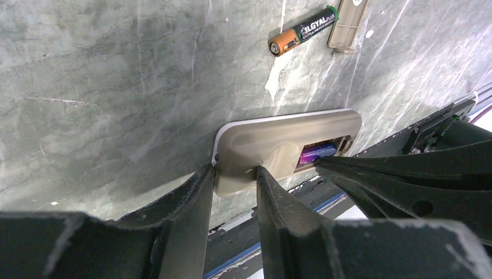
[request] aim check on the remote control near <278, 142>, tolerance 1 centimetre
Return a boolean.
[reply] false
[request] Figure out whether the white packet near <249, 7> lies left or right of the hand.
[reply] not in this picture
